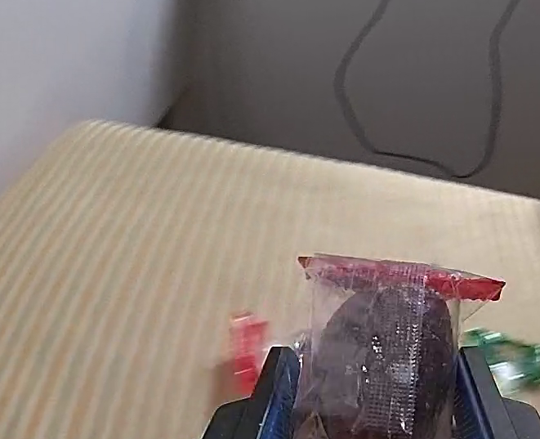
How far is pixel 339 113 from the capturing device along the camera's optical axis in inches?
24.71

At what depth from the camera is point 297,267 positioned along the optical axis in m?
0.258

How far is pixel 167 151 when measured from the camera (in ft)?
1.052

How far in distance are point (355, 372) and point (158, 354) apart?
0.431ft

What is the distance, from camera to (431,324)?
10.5 cm

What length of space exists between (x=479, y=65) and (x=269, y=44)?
259mm

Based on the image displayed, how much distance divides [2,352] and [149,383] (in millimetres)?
74

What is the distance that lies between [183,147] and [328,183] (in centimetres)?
9.8

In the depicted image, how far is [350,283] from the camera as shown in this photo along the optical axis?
0.383 feet

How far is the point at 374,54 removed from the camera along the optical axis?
570 millimetres

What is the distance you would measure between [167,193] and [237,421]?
0.216 metres

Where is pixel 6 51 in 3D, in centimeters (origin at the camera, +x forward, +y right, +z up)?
(27.8, -17.3, 10.5)

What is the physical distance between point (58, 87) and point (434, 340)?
1.135 feet

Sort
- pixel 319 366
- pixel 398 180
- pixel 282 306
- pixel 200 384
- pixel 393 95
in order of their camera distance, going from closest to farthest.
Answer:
pixel 319 366 → pixel 200 384 → pixel 282 306 → pixel 398 180 → pixel 393 95

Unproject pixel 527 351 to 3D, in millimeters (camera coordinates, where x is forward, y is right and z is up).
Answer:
(217, 124, -66)

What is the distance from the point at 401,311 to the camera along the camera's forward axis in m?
0.107

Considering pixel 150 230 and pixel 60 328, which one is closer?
pixel 60 328

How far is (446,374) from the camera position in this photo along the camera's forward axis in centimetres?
10.1

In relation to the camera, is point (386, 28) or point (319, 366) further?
point (386, 28)

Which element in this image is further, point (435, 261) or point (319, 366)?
point (435, 261)

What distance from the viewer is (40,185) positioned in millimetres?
290

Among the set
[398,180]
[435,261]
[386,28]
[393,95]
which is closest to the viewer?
[435,261]

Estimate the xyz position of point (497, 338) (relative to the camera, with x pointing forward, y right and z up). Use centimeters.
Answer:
(22.3, 11.0, -5.9)
